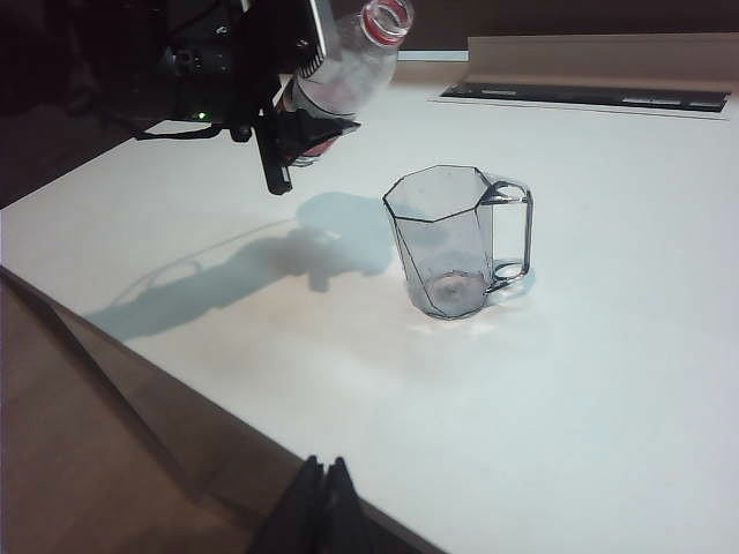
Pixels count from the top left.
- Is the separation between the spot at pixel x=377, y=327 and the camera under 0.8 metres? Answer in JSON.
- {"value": true}
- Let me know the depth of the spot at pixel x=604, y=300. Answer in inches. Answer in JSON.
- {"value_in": 16.0}
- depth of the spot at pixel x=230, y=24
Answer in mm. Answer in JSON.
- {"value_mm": 375}
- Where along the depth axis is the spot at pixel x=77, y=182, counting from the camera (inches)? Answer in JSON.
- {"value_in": 33.6}
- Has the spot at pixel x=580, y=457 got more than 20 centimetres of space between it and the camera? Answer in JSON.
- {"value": true}
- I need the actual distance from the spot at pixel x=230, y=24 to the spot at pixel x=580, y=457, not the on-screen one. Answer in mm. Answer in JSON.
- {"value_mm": 370}
